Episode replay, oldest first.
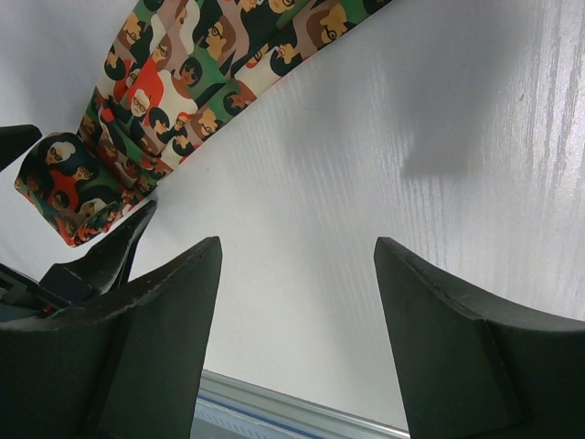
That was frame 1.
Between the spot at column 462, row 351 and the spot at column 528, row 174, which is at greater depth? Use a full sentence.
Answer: Comparing the spot at column 462, row 351 with the spot at column 528, row 174, the object at greater depth is the spot at column 528, row 174.
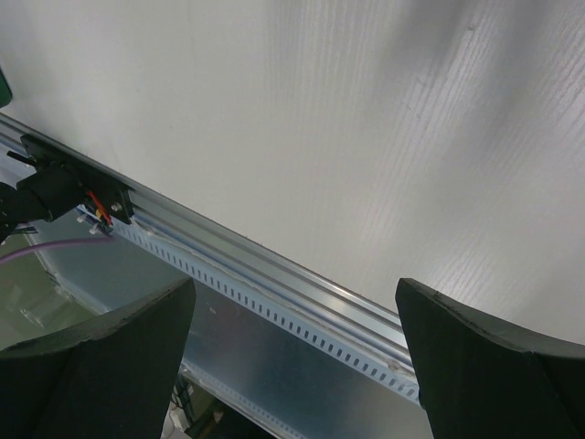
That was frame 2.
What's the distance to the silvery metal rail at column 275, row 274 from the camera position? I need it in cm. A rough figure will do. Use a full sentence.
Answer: The camera sees the silvery metal rail at column 275, row 274 at a depth of 39 cm.
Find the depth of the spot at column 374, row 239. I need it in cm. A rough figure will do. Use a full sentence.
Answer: Seen from the camera, the spot at column 374, row 239 lies at a depth of 30 cm.
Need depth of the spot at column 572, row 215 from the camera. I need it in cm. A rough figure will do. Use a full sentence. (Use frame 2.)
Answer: The distance from the camera to the spot at column 572, row 215 is 21 cm.
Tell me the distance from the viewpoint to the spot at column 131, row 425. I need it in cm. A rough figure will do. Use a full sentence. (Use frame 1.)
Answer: In camera coordinates, the spot at column 131, row 425 has a depth of 7 cm.
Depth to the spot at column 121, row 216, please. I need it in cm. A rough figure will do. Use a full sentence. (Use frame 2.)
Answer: The camera sees the spot at column 121, row 216 at a depth of 47 cm.
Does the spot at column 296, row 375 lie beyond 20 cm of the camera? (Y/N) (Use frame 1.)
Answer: Y
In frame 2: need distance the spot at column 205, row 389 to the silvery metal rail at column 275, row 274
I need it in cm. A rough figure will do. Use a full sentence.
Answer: The direct distance between the spot at column 205, row 389 and the silvery metal rail at column 275, row 274 works out to 54 cm.
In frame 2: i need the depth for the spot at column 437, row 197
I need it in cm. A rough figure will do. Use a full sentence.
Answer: The scene depth at the spot at column 437, row 197 is 24 cm.
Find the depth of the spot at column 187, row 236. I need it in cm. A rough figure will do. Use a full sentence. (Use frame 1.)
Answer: The spot at column 187, row 236 sits 26 cm from the camera.
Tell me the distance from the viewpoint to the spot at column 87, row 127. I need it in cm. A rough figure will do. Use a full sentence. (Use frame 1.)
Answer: The distance between the lens and the spot at column 87, row 127 is 24 cm.
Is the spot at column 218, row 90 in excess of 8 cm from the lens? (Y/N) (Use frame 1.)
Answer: Y
